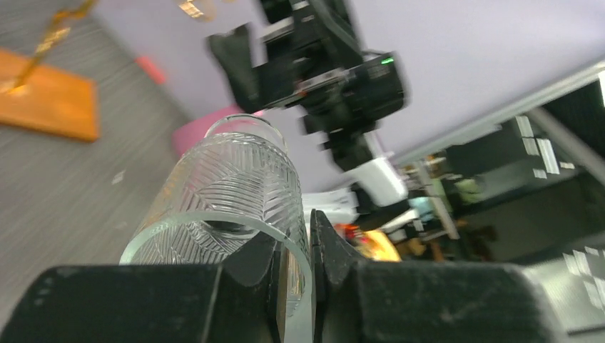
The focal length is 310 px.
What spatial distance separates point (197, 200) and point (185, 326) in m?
0.078

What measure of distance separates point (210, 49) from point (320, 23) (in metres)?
0.081

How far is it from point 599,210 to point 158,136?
15.679 ft

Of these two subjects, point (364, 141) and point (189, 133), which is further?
point (189, 133)

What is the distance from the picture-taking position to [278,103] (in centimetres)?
28.6

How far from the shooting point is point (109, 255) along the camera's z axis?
46.5cm

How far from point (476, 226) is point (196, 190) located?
4.333 meters

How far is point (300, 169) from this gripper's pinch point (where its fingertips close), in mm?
770

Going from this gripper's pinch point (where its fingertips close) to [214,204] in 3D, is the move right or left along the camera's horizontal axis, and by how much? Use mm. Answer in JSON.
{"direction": "left", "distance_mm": 26}

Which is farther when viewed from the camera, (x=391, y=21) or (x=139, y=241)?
(x=391, y=21)

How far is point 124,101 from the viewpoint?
24.06 inches

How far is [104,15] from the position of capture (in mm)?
663

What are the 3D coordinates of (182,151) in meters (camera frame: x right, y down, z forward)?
(-0.262, -0.047, 0.672)

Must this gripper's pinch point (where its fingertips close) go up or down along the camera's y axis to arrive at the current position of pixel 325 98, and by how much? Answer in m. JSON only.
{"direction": "up", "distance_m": 0.097}

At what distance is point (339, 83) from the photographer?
328 mm

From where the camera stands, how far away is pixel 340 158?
0.416m

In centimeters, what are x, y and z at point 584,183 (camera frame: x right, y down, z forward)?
(327.6, 12.5, 354.1)

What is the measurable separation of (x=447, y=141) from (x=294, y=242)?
0.784 meters

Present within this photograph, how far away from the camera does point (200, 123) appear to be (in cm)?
65.3

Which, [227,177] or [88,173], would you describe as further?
[88,173]

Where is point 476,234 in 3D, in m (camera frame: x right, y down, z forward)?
(2.166, 0.766, 3.814)

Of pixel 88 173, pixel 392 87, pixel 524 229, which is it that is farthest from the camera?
pixel 524 229

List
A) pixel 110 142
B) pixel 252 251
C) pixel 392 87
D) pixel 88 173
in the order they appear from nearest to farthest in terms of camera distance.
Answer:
pixel 252 251 < pixel 392 87 < pixel 88 173 < pixel 110 142

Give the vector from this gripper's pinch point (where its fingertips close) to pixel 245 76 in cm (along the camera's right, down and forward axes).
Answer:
(-4.6, -10.1, 11.5)

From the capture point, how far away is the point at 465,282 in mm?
33

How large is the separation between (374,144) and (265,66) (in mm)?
226

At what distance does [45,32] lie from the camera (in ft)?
1.740
